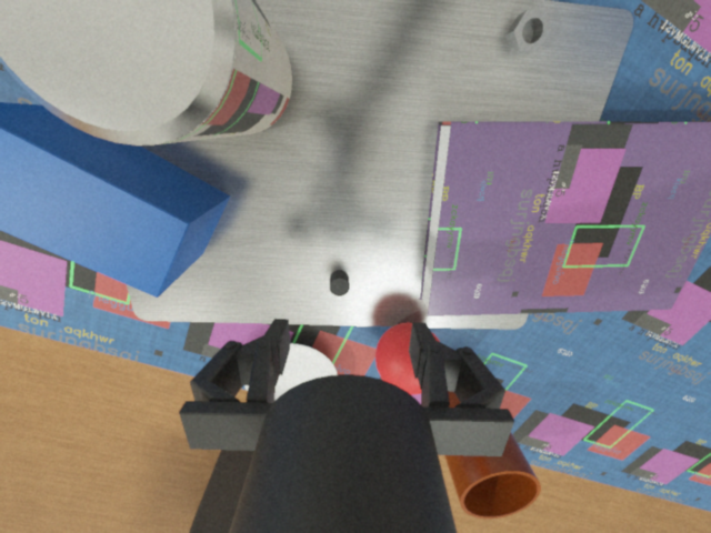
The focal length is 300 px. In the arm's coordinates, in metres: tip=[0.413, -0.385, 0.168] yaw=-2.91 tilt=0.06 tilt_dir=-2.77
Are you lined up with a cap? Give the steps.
Cap: pixel (339, 283)
Spot straight below the gripper: (346, 270)
Gap right in the image ~ -0.005 m
Gap up in the image ~ -0.005 m
Image right, in the arm's axes = (cos(yaw), sin(yaw)) = (cos(-2.91), sin(-2.91)) = (-0.973, -0.230)
Image up, in the arm's axes = (-sin(yaw), cos(yaw)) = (0.230, -0.973)
Move = gap right * image right + gap up * image up = -0.005 * (-0.973, -0.230) + (-0.005) * (0.230, -0.973) = (0.004, 0.006) m
New position = tip + move = (0.413, -0.385) + (0.004, 0.006) = (0.417, -0.379) m
Length of the move = sqrt(0.004**2 + 0.006**2) = 0.007 m
Lined up (within 0.02 m)? 0.007 < 0.02, so yes
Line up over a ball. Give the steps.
Ball: pixel (397, 358)
Spot straight below the gripper: (346, 270)
Gap right in the image ~ 0.039 m
Gap up in the image ~ -0.050 m
Image right, in the arm's axes = (cos(yaw), sin(yaw)) = (cos(-2.91), sin(-2.91)) = (-0.973, -0.230)
Image up, in the arm's axes = (-sin(yaw), cos(yaw)) = (0.230, -0.973)
Move = gap right * image right + gap up * image up = 0.039 * (-0.973, -0.230) + (-0.050) * (0.230, -0.973) = (-0.049, 0.040) m
New position = tip + move = (0.413, -0.385) + (-0.049, 0.040) = (0.364, -0.345) m
Length of the move = sqrt((-0.049)**2 + 0.040**2) = 0.063 m
Lined up before the move (within 0.02 m)? 0.063 >= 0.02, so no
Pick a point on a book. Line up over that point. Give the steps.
Book: pixel (564, 215)
Spot straight below the gripper: (346, 270)
Gap right in the image ~ 0.147 m
Gap up in the image ~ 0.055 m
Image right, in the arm's axes = (cos(yaw), sin(yaw)) = (cos(-2.91), sin(-2.91)) = (-0.973, -0.230)
Image up, in the arm's axes = (-sin(yaw), cos(yaw)) = (0.230, -0.973)
Move = gap right * image right + gap up * image up = 0.147 * (-0.973, -0.230) + 0.055 * (0.230, -0.973) = (-0.130, -0.087) m
New position = tip + move = (0.413, -0.385) + (-0.130, -0.087) = (0.283, -0.472) m
Length of the move = sqrt((-0.130)**2 + (-0.087)**2) = 0.156 m
Lined up before the move (within 0.02 m)? 0.156 >= 0.02, so no
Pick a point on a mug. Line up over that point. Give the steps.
Mug: pixel (497, 489)
Spot straight below the gripper: (346, 270)
Gap right in the image ~ 0.140 m
Gap up in the image ~ -0.189 m
Image right, in the arm's axes = (cos(yaw), sin(yaw)) = (cos(-2.91), sin(-2.91)) = (-0.973, -0.230)
Image up, in the arm's axes = (-sin(yaw), cos(yaw)) = (0.230, -0.973)
Move = gap right * image right + gap up * image up = 0.140 * (-0.973, -0.230) + (-0.189) * (0.230, -0.973) = (-0.180, 0.152) m
New position = tip + move = (0.413, -0.385) + (-0.180, 0.152) = (0.233, -0.233) m
Length of the move = sqrt((-0.180)**2 + 0.152**2) = 0.236 m
Lined up before the move (within 0.02 m)? 0.236 >= 0.02, so no
